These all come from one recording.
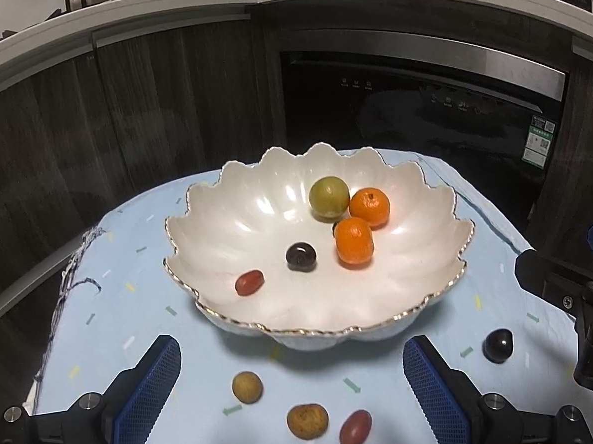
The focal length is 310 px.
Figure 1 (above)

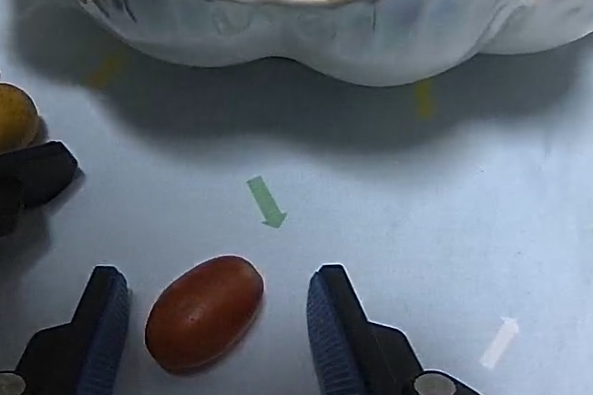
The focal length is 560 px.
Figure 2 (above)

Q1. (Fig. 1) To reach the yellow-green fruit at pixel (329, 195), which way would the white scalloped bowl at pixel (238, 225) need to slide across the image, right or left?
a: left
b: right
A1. b

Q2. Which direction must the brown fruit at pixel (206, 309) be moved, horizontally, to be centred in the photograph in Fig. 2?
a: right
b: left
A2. a

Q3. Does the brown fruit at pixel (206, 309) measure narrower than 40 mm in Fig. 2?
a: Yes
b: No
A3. a

